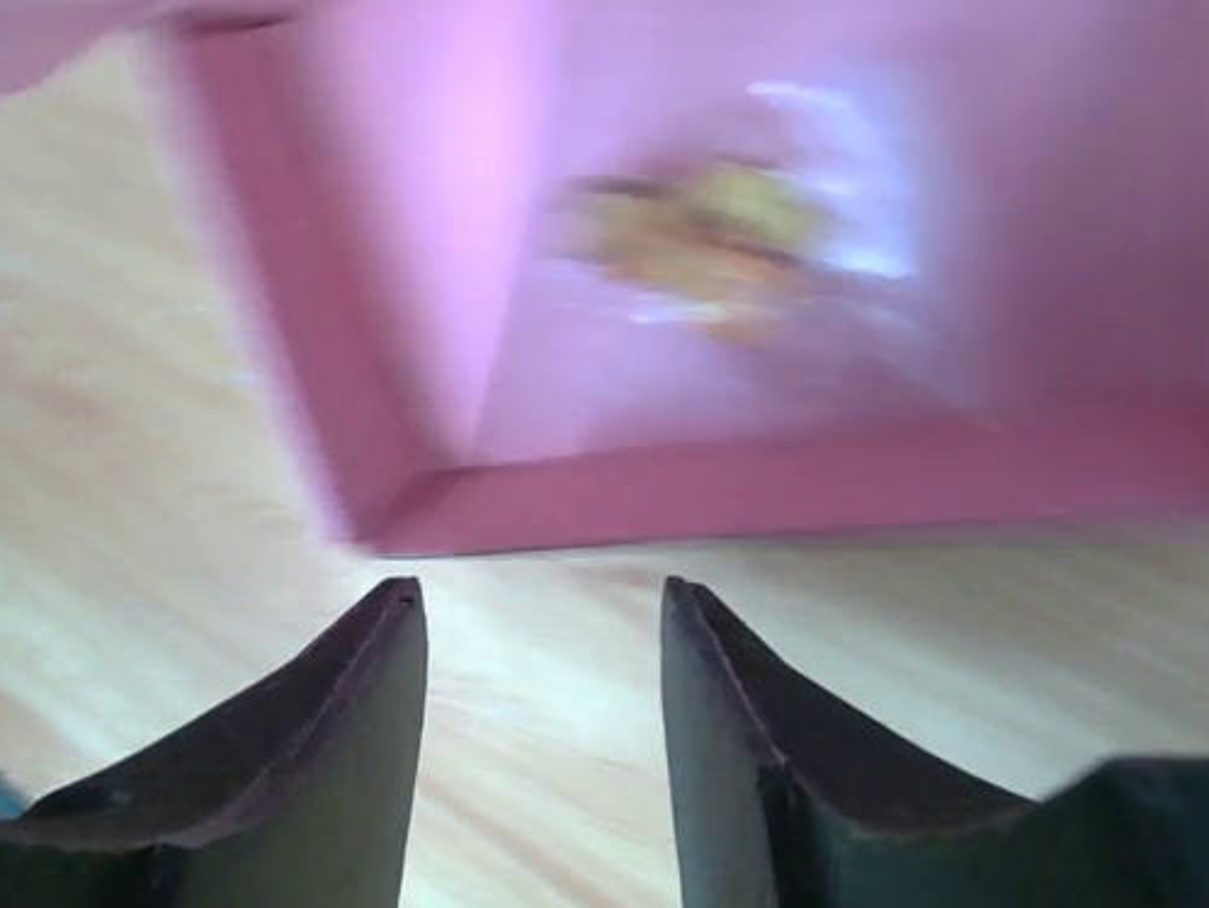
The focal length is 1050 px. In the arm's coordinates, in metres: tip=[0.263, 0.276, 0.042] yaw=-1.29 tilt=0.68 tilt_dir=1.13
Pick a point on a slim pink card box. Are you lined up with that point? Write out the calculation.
Slim pink card box: pixel (426, 54)
Spot straight below the gripper: (554, 559)
Error right in the picture: about -0.026 m
Error up in the picture: about 0.071 m
Picture right, in the arm's axes = (cos(yaw), sin(yaw)) = (cos(-1.29), sin(-1.29)) = (0.277, -0.961)
Picture up, in the arm's axes = (-sin(yaw), cos(yaw)) = (0.961, 0.277)
Move = error right * picture right + error up * picture up = -0.026 * (0.277, -0.961) + 0.071 * (0.961, 0.277) = (0.061, 0.045) m
Target = tip + move = (0.263, 0.276) + (0.061, 0.045) = (0.324, 0.321) m
Distance to move = sqrt(0.061^2 + 0.045^2) = 0.076 m
Lined up (within 0.02 m)? 0.076 >= 0.02, so no
